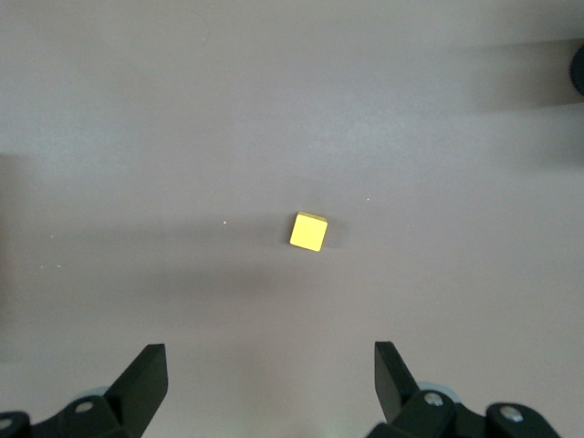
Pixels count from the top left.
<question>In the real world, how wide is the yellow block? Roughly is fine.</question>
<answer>0.05m</answer>
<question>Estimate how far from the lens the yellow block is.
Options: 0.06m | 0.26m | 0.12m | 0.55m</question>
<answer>0.55m</answer>
